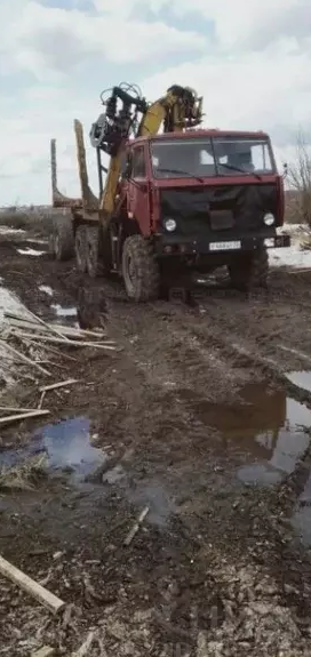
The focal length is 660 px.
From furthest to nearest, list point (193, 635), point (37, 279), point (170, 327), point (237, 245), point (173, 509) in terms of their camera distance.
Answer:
1. point (37, 279)
2. point (237, 245)
3. point (170, 327)
4. point (173, 509)
5. point (193, 635)

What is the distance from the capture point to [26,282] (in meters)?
13.6

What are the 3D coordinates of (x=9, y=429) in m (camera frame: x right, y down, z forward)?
(-1.15, 0.79, 5.27)

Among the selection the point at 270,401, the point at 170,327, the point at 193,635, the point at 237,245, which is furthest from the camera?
the point at 237,245

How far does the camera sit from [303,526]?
3.41 meters

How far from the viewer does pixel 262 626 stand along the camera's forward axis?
8.65 ft

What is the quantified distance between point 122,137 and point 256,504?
10236mm

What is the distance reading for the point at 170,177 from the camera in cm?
991

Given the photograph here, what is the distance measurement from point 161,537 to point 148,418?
6.23 feet

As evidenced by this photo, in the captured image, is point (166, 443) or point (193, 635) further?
point (166, 443)

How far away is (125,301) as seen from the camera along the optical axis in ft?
35.9

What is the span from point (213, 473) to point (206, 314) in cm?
534

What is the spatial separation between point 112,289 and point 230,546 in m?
9.37

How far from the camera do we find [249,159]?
413 inches

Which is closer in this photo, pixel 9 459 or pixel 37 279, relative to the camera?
pixel 9 459

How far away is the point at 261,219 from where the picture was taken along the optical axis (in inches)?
410

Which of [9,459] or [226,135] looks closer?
[9,459]

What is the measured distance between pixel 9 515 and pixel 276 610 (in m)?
1.66

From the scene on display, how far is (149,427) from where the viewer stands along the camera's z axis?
5036 mm

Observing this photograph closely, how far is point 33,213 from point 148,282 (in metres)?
38.2

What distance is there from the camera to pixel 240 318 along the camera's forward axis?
8.93m

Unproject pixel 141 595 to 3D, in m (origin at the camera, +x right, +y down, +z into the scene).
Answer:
(-0.06, 1.14, 2.89)

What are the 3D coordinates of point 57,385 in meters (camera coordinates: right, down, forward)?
(-0.93, 0.54, 6.33)
